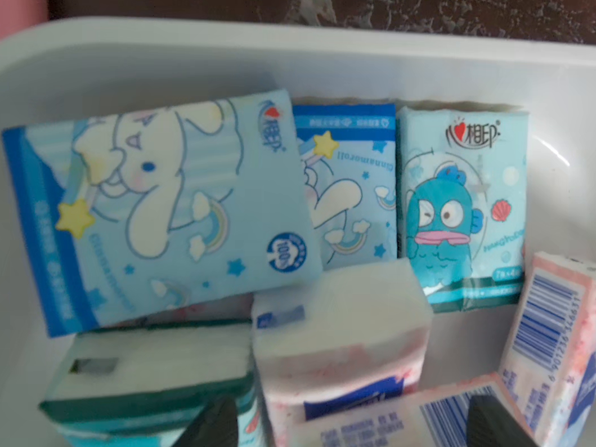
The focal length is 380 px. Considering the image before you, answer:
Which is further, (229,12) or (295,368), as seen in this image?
(229,12)

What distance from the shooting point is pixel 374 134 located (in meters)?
0.133

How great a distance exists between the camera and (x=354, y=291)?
0.384 ft

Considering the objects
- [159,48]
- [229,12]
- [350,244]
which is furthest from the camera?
[229,12]

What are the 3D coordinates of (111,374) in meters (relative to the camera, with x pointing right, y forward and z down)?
(-0.049, 0.112, 0.037)

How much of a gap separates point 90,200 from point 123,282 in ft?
0.070

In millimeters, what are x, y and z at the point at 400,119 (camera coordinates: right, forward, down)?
(39, 135, -36)

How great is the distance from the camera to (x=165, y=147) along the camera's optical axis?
0.339ft

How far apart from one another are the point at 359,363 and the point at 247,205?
53 millimetres

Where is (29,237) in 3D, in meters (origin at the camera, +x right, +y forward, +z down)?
(-0.066, 0.106, 0.003)

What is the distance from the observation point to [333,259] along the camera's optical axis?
13.7 cm

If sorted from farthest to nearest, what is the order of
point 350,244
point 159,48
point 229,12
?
point 229,12 → point 350,244 → point 159,48

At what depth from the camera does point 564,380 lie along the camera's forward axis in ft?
0.409

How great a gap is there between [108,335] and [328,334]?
0.204 feet

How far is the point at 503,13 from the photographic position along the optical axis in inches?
6.28

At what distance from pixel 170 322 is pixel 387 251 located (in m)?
0.075

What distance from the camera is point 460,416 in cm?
11.9

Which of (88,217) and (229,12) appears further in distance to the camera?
(229,12)

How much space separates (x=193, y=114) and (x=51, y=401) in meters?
0.078

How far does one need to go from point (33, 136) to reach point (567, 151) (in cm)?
19.5

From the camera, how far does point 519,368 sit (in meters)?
0.136

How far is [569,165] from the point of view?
0.157 meters
